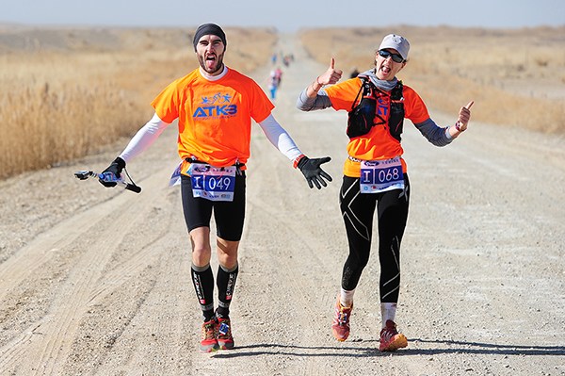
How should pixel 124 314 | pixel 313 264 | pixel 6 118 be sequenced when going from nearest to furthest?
pixel 124 314
pixel 313 264
pixel 6 118

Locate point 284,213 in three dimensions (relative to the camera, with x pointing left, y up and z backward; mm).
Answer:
(-29, -316, -20875)

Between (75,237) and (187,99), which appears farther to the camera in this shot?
(75,237)

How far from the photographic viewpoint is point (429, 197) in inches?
907

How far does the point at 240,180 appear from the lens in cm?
1047

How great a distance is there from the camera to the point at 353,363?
10.4m

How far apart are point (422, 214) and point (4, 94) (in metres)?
11.5

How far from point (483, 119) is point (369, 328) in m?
35.0

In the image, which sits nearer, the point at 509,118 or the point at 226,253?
the point at 226,253

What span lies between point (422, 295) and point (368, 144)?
3.51 meters

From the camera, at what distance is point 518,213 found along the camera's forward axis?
68.3ft

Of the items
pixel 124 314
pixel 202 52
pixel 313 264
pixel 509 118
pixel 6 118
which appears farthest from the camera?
pixel 509 118

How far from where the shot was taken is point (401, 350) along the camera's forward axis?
10.9 m

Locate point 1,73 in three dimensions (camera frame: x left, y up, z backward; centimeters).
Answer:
(857, 347, -5116)

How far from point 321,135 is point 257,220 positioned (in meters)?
18.0

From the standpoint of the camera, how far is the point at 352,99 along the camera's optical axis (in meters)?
10.5

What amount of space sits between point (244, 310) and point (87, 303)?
1259mm

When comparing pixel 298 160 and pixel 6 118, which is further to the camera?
pixel 6 118

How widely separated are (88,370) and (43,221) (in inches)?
400

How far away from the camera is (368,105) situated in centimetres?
1037

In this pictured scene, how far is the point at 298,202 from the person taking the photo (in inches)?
882

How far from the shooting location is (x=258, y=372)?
1003 centimetres

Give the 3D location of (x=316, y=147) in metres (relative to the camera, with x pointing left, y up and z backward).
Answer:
(-0.69, 0.81, -33.66)
